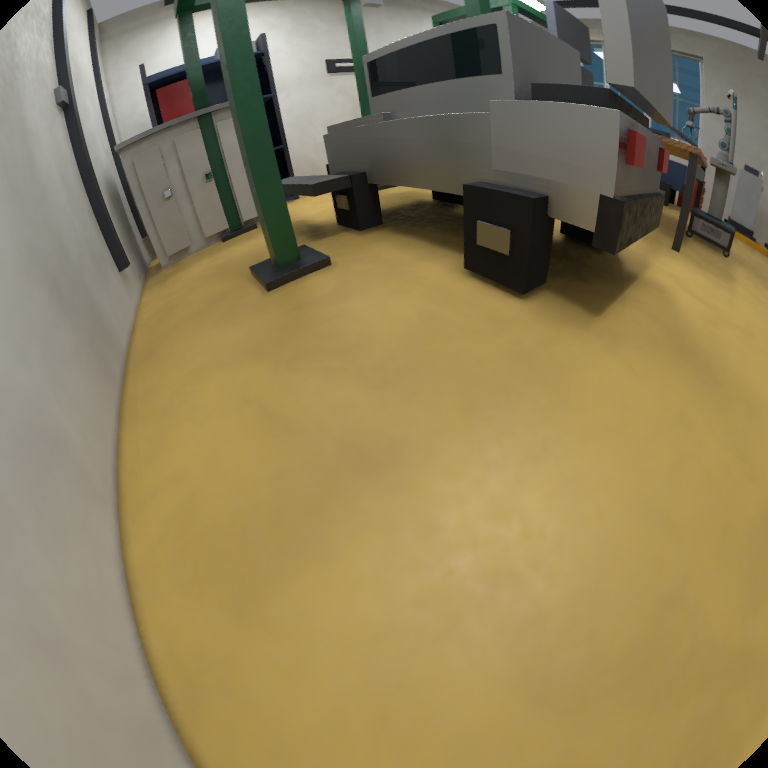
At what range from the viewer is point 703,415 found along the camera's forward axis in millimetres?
603

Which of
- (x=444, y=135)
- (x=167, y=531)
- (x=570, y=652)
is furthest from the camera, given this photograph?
(x=444, y=135)

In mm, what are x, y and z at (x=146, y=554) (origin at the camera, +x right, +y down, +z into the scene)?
(-591, 424, 544)

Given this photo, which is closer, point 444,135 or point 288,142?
point 444,135

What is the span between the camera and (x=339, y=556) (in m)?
0.55

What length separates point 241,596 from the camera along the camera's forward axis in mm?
488

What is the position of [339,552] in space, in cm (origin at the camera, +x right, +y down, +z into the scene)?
(-8.7, 33.0, 55.2)

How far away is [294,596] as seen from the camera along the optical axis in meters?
0.49

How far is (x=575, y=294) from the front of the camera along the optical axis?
110.4 centimetres

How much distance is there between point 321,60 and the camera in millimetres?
3016

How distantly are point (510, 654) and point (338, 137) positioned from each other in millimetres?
2479

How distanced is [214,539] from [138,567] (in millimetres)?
255

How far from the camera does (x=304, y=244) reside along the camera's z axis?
1.87 m

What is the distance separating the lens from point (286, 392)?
2.927 ft

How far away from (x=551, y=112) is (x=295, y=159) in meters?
4.69

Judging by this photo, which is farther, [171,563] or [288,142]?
[288,142]

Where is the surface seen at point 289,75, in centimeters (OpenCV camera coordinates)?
(-143.6, -468.7, 297.8)

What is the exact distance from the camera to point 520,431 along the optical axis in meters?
0.70

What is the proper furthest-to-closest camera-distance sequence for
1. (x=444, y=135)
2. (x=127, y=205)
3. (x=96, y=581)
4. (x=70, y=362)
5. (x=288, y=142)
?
(x=288, y=142), (x=127, y=205), (x=444, y=135), (x=70, y=362), (x=96, y=581)

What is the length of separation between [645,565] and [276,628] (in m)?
0.74

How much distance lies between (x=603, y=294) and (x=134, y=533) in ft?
6.11

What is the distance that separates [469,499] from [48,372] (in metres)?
1.18

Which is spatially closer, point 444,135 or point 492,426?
point 492,426
